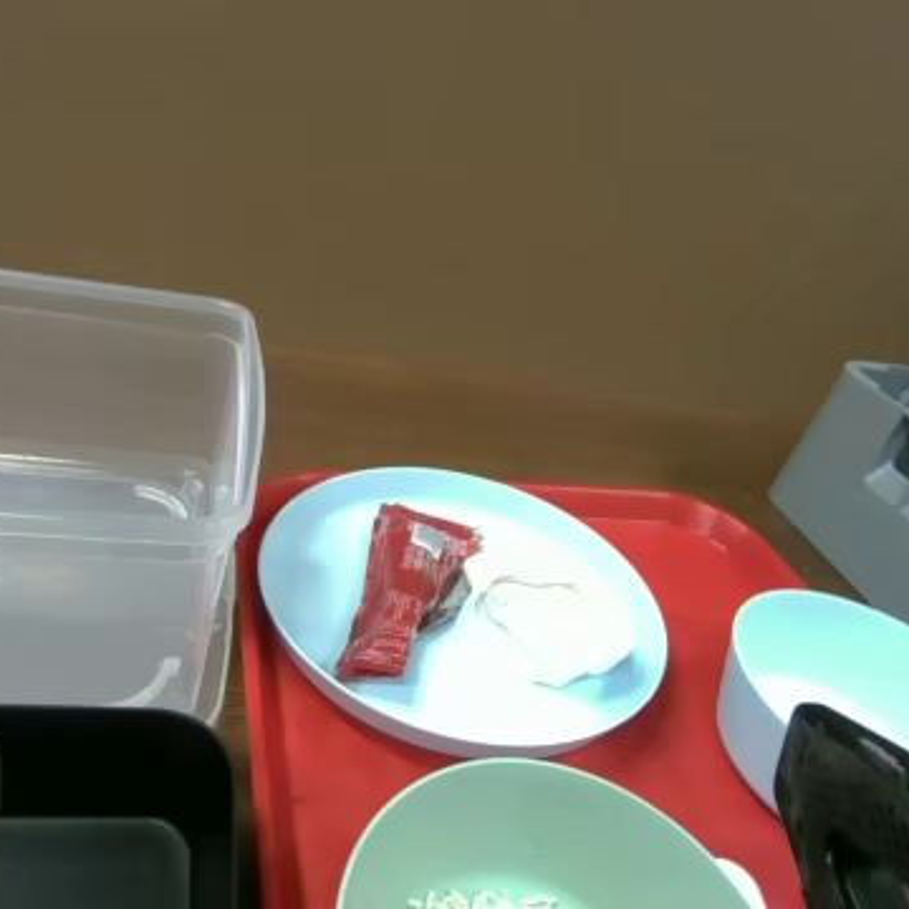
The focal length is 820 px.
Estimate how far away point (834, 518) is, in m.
0.49
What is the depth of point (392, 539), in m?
0.39
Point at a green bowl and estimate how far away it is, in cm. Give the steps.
Position in the image: (513, 824)
Edge pixels: (364, 833), (688, 833)
Apparent size = 688 - 364 = 324 px
True size ≈ 9.9 cm
Depth = focal length * true size / apparent size = 820 * 9.9 / 324 = 25.1 cm
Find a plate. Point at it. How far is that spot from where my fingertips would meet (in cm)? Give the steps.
Where the fingertips would meet: pixel (379, 747), depth ≈ 9.5 cm
Plate: pixel (468, 708), depth ≈ 32.7 cm
Forward = object depth - fingertip depth = 32.7 - 9.5 = 23.2 cm
Right of the fingertips ≈ 3.3 cm
Down from the fingertips ≈ 6.6 cm
Straight-line distance = sqrt(forward^2 + right^2 + down^2) = sqrt(23.2^2 + 3.3^2 + 6.6^2) = 24.3 cm
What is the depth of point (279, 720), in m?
0.31
